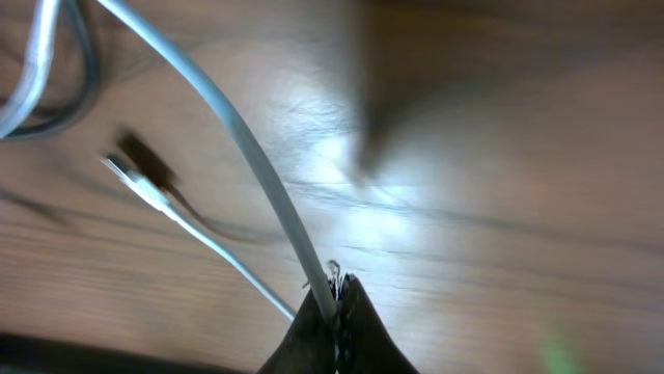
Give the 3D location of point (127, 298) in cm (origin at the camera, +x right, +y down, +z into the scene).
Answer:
(-11.4, 6.4, 18.8)

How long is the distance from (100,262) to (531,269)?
200mm

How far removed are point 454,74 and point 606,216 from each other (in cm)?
6.9

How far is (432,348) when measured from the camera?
0.160 m

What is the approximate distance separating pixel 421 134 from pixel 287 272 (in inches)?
3.37

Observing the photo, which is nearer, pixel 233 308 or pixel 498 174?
pixel 498 174

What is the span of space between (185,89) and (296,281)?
3.60 inches

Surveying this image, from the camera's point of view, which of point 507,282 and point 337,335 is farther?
point 507,282

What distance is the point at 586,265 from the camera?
4.62 inches

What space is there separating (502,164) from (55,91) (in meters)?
0.154

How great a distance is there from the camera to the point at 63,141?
131 mm

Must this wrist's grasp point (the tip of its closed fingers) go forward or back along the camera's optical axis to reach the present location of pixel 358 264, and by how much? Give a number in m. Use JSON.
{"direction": "forward", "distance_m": 0.043}

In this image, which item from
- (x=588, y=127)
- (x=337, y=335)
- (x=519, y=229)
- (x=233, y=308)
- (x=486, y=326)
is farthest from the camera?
(x=233, y=308)

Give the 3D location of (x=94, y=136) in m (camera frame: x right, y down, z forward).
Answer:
(-0.089, -0.019, 0.127)

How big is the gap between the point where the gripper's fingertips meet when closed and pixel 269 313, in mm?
86

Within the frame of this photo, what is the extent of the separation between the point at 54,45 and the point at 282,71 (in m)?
0.077

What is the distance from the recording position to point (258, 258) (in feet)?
0.485

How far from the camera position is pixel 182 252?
0.156 meters

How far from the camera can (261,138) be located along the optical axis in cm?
11.4

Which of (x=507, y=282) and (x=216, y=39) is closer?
(x=216, y=39)

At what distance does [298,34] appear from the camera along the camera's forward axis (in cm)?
9.3

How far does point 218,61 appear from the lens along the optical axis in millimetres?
101

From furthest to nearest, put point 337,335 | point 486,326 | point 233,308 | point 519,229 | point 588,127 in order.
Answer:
point 233,308 > point 486,326 > point 519,229 > point 588,127 > point 337,335

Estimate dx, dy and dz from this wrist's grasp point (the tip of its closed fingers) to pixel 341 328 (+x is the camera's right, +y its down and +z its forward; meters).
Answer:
(0.003, -0.006, -0.027)

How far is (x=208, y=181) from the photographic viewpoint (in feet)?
0.422

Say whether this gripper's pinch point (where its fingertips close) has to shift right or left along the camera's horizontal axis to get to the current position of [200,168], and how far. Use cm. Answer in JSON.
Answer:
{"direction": "left", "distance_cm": 4.8}

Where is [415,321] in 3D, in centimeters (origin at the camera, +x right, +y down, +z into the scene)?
(3.9, 6.1, 15.2)
